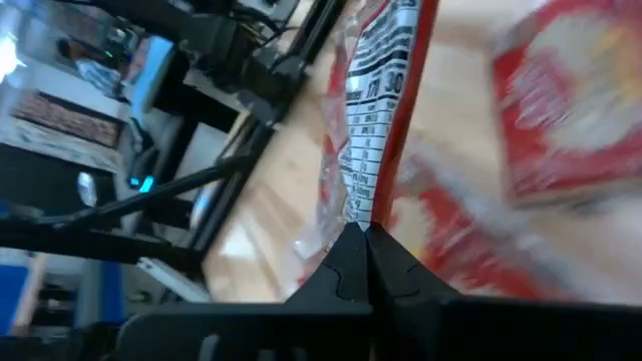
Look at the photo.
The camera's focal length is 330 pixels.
Input: In this picture, how far from the camera is the spot at pixel x=39, y=177? Round it. Say it as you would aloud.
Output: one hundred thirty-five centimetres
Input: checking depth order, the spot at pixel x=455, y=123 or the spot at pixel x=172, y=51 nearer the camera?
Output: the spot at pixel x=455, y=123
Input: Between the spot at pixel x=230, y=49 and the spot at pixel x=374, y=84, how far is it? Round it. Say it as you would aloud.
Output: forty-four centimetres
Input: Please compare the spot at pixel x=374, y=84 and the spot at pixel x=230, y=49 and say which is nearer to the camera.
Output: the spot at pixel x=374, y=84
Input: How far back from the lens is the spot at pixel x=267, y=156? Round it. Say it as you would aloud.
Output: fifty-five centimetres
Input: How far does the spot at pixel x=621, y=48 lie from the point of view of this shot? Round it. Say it as you would aloud.
Output: twenty centimetres
Input: Between the spot at pixel x=621, y=48 and the spot at pixel x=172, y=51, how far is it? Round it. Say it as you would aloud.
Output: seventy-seven centimetres
